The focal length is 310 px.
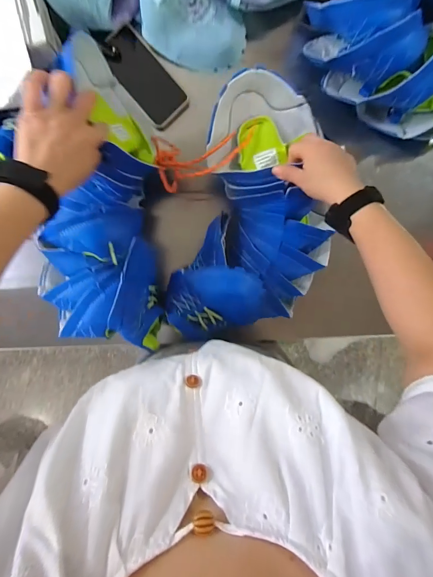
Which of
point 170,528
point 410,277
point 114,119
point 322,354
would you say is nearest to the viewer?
point 170,528

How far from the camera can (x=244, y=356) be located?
298 mm

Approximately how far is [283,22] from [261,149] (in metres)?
0.288

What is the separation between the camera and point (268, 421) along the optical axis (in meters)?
0.241

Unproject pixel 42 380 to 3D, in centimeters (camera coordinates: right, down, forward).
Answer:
(-80.3, 42.3, 142.9)

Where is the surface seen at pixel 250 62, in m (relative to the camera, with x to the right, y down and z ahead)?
(0.103, -0.681, 0.930)

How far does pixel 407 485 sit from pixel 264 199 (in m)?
0.395

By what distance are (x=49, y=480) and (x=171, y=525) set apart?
0.281 feet

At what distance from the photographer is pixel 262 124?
44.6cm

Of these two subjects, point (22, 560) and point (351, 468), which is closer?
point (22, 560)

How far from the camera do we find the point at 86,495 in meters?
0.202

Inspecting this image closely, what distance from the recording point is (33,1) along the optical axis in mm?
435

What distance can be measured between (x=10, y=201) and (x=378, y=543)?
0.388 meters

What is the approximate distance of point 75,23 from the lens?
1.594 ft

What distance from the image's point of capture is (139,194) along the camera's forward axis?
20.39 inches

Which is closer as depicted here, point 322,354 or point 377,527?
point 377,527

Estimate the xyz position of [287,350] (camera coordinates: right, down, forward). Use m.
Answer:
(0.326, 0.282, 1.417)

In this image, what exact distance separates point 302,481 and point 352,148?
1.819ft

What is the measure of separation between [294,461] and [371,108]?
57.3 centimetres

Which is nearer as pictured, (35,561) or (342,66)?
(35,561)

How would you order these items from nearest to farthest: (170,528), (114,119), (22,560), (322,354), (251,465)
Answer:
(22,560) < (170,528) < (251,465) < (114,119) < (322,354)

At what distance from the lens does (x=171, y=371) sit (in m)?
0.283

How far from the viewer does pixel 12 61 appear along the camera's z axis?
44.5 cm
